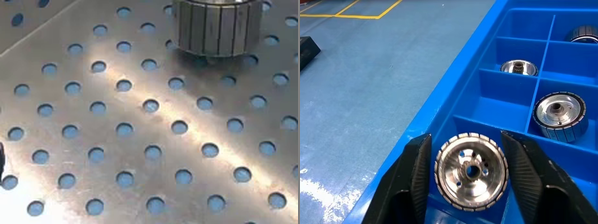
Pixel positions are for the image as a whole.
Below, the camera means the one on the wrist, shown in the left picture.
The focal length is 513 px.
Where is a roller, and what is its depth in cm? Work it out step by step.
Position in the image: (218, 17)
Edges: (174, 19), (260, 19)
Apparent size = 260 - 174 = 86 px
Real size ≈ 3.6 cm
Distance = focal length * real size / apparent size = 513 * 3.6 / 86 = 21.5 cm
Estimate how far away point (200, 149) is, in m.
0.207
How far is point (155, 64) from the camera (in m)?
0.233
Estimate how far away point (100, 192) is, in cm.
19.7
